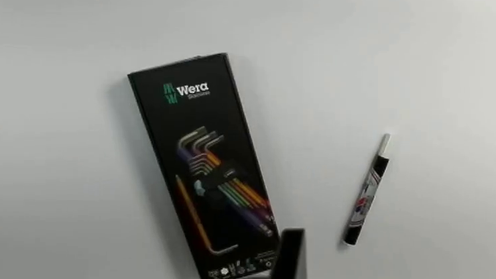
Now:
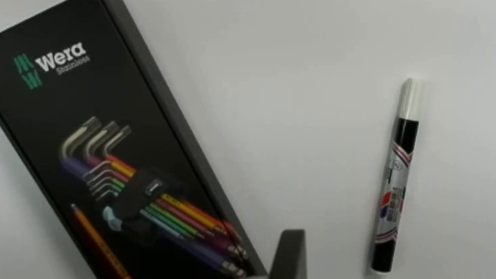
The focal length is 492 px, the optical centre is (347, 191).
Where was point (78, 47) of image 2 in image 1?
[204, 85]
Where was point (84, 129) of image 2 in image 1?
[196, 132]
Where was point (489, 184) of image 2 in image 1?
[423, 201]
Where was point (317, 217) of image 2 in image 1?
[318, 205]
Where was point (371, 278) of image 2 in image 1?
[342, 247]
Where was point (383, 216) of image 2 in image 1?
[357, 211]
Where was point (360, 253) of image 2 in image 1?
[338, 231]
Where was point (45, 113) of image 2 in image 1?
[174, 119]
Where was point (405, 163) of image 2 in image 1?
[376, 182]
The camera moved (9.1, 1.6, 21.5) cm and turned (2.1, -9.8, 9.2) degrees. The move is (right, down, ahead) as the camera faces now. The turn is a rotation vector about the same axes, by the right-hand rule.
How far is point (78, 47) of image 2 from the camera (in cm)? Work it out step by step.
In image 1: (204, 85)
Lens distortion: small
With the camera's turn undone = (204, 85) rotated by (-2.1, 9.8, -9.2) degrees = (279, 124)
Shift in x = 279 - 78 = 201 px
Pixels from centre = 279 - 347 = -68 px
Depth = (focal length · move right - pixels from centre · move ahead) / shift = (492 · 9.1 - (-68) · 21.5) / 201 = (4477.2 - (-1462)) / 201 = 5939.2 / 201 = 29.5 cm
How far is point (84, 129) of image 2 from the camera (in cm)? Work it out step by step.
In image 1: (196, 132)
Lens distortion: small
With the camera's turn undone = (196, 132) rotated by (-2.1, 9.8, -9.2) degrees = (279, 169)
Shift in x = 279 - 84 = 195 px
Pixels from centre = 279 - 347 = -68 px
Depth = (focal length · move right - pixels from centre · move ahead) / shift = (492 · 9.1 - (-68) · 21.5) / 195 = (4477.2 - (-1462)) / 195 = 5939.2 / 195 = 30.5 cm
